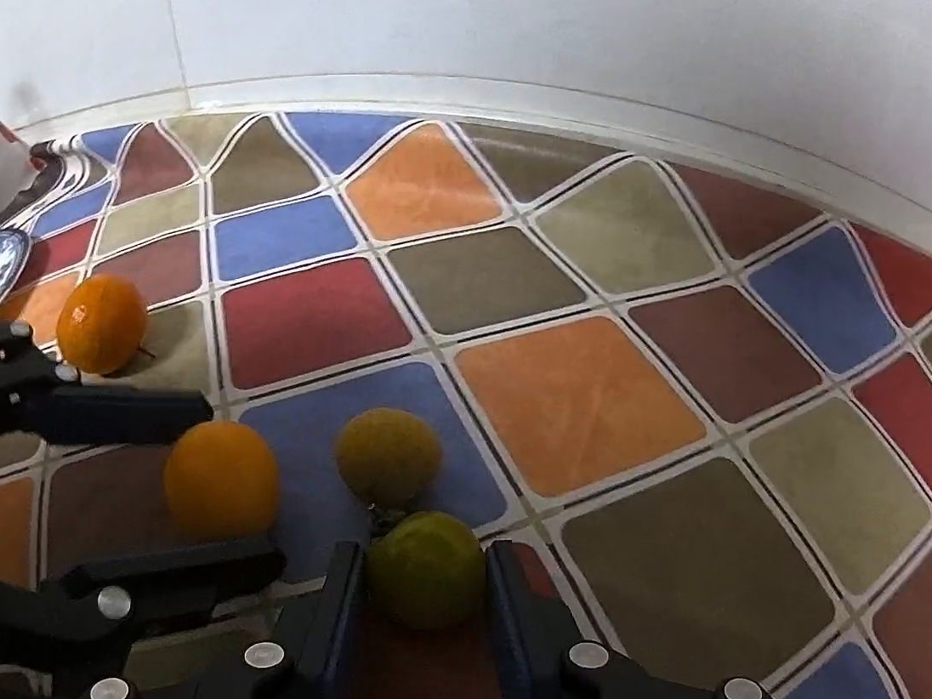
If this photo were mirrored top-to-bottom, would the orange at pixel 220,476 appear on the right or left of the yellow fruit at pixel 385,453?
left
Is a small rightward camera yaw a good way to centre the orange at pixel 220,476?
no
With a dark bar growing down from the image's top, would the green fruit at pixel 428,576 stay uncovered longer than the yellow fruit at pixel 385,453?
yes
